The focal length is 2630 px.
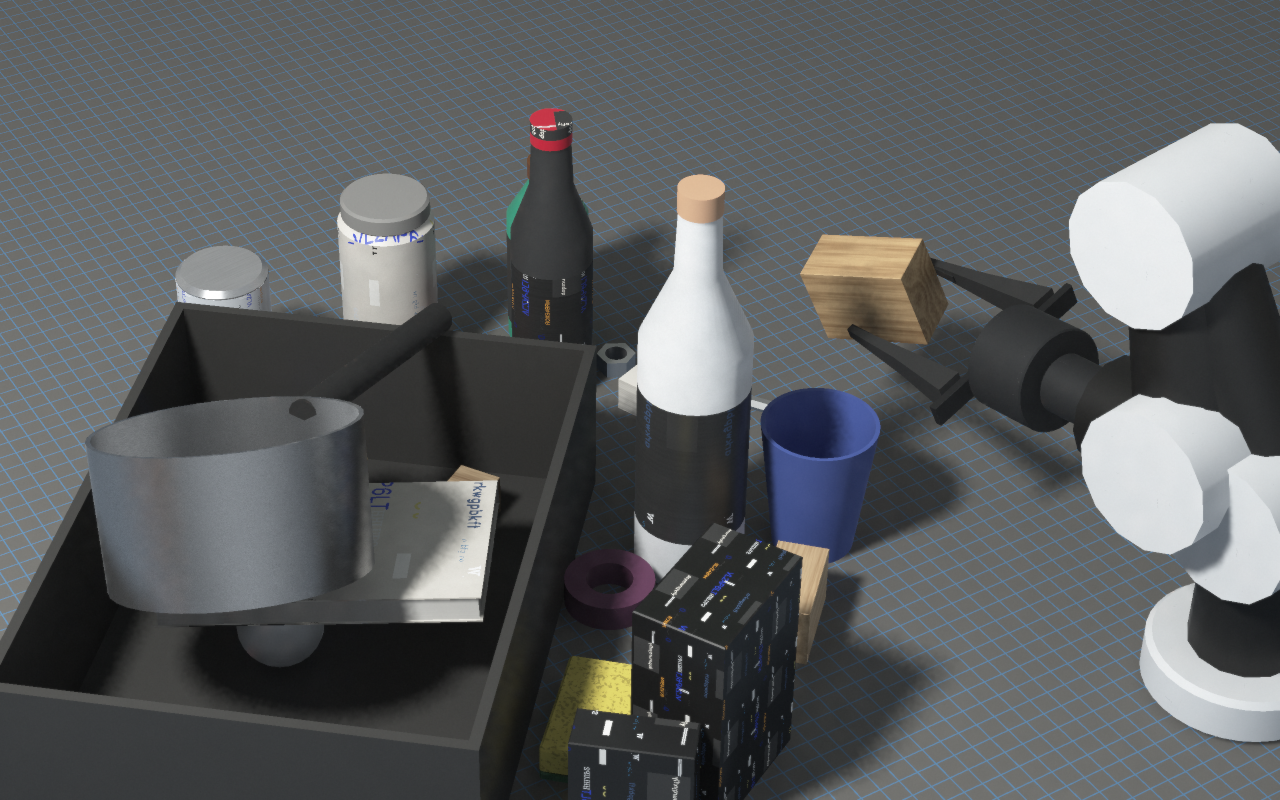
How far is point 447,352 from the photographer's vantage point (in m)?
1.835

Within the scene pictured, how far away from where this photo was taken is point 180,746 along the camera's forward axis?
5.056ft

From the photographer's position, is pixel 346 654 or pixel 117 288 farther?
pixel 117 288

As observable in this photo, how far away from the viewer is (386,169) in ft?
7.288

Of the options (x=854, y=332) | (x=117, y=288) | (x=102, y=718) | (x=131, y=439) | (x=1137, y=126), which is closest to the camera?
(x=102, y=718)

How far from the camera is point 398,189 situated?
6.276 ft

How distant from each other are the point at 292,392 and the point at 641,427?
0.284m

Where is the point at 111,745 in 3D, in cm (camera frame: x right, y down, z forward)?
(-31.1, 20.3, 155.0)

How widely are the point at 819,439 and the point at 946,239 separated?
0.375m

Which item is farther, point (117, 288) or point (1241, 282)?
point (117, 288)

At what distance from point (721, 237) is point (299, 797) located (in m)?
0.436

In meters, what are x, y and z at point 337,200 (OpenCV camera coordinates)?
(-0.251, -0.165, 2.182)

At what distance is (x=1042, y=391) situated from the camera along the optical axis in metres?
1.717

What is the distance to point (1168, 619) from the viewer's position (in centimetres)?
173.1

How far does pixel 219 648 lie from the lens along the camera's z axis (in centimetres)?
174.1

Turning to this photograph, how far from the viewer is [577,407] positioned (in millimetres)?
1764

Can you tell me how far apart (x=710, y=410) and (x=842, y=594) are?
0.592 feet
